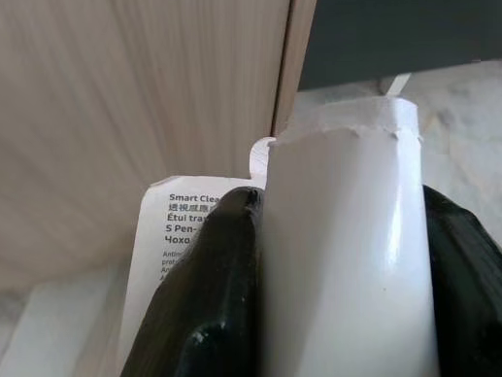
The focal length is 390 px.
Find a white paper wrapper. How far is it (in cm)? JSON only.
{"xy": [349, 332], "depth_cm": 5.6}
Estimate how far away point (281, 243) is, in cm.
6.4
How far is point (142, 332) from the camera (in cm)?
6.2
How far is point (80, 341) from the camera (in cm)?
59.0
